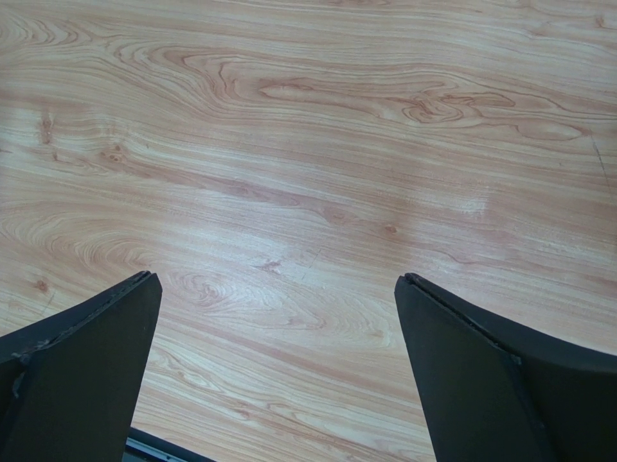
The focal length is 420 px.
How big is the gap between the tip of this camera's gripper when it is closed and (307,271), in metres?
0.221

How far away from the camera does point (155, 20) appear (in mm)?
384

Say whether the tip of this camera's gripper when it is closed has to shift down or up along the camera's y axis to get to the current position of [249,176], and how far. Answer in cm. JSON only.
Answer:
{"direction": "up", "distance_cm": 6.7}

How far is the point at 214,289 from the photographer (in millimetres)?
388

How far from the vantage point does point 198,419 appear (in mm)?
401

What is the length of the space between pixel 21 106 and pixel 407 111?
39.8 centimetres

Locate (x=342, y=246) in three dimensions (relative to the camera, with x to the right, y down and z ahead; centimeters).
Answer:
(2.8, 1.4, 36.2)

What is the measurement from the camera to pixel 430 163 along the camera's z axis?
344 millimetres

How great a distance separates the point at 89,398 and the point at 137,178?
340mm

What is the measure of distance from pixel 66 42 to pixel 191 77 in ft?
0.494

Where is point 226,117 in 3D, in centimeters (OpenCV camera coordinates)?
(-7.6, -10.5, 37.6)

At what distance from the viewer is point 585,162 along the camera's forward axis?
1.059ft

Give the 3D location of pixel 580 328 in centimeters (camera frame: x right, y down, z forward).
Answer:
(20.6, 7.4, 33.1)

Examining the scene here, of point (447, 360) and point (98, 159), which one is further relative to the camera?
point (98, 159)

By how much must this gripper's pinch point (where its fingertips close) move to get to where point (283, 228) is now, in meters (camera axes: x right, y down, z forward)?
(-0.011, -0.019, 0.222)

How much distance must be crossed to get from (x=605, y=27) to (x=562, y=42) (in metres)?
0.027

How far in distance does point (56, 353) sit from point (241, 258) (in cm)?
30.3

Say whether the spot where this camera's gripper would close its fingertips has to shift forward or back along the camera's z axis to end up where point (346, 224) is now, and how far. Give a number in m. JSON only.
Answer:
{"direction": "forward", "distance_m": 0.211}

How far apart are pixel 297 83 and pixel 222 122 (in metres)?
0.078

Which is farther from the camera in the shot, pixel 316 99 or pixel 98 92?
pixel 98 92

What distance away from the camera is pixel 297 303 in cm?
37.3

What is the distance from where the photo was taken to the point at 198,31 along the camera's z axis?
0.376 metres

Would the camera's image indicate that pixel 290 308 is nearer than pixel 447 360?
No

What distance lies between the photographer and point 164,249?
396 millimetres

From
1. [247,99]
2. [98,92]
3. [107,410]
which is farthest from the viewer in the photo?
[98,92]

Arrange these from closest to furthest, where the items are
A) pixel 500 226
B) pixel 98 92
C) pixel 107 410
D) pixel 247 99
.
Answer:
pixel 107 410, pixel 500 226, pixel 247 99, pixel 98 92

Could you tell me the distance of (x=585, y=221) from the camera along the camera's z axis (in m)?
0.325
